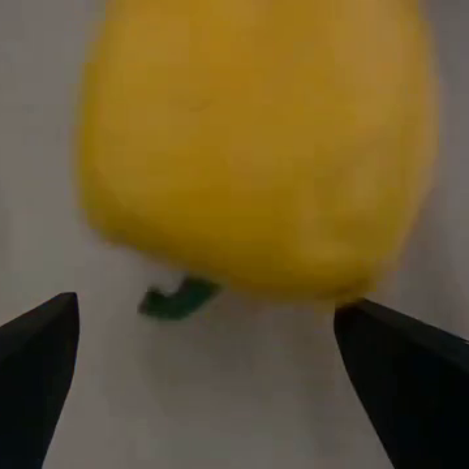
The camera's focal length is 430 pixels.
**Along the hand's own axes, what displacement gets it to the yellow bell pepper located at [258, 145]? No need to be exact.**
right by 1 cm, up by 4 cm, back by 2 cm

